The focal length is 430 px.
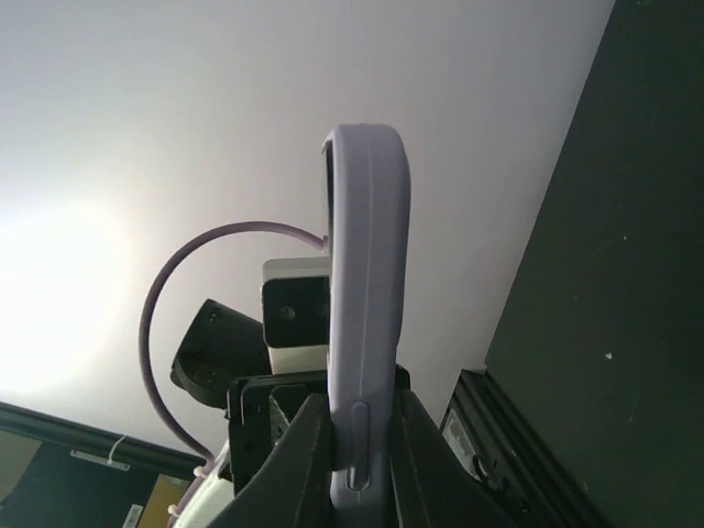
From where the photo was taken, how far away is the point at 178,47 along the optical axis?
23.61 inches

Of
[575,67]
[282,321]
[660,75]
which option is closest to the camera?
[282,321]

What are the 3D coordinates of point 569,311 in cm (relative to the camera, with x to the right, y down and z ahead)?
(24.0, 5.0, 46.3)

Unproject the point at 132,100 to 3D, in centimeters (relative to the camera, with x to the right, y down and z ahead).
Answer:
(-31.0, -23.8, 61.6)

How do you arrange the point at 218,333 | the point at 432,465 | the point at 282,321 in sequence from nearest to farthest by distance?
1. the point at 432,465
2. the point at 282,321
3. the point at 218,333

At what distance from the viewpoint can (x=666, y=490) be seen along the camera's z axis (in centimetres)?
28.8

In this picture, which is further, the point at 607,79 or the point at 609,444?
the point at 607,79

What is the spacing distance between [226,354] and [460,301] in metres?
0.486

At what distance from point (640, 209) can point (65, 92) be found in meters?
0.743

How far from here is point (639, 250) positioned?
381mm

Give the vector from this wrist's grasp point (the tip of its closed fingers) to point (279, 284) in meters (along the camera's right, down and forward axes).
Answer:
(-0.036, -0.024, 0.118)

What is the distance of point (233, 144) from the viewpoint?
0.627m

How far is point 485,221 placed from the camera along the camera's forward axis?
675 mm

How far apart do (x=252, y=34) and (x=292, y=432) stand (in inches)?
26.47

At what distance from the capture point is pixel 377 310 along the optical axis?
7.4 cm

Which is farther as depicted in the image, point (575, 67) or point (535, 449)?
point (575, 67)

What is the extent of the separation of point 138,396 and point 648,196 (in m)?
0.750

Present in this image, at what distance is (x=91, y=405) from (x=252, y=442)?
629mm

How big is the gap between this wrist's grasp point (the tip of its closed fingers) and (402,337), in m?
0.629

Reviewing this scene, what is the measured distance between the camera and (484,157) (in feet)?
2.164

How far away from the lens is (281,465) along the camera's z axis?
62 mm

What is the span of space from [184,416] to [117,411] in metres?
0.113

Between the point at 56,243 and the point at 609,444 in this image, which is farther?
the point at 56,243

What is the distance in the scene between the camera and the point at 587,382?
0.399 meters

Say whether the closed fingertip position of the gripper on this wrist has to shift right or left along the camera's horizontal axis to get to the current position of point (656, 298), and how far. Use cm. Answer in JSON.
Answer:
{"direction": "right", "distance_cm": 24.8}

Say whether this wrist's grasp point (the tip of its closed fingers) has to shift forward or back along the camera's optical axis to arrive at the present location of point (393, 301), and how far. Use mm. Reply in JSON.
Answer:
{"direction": "back", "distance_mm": 21}

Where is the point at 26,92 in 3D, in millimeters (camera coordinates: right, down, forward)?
(-464, -250, 616)
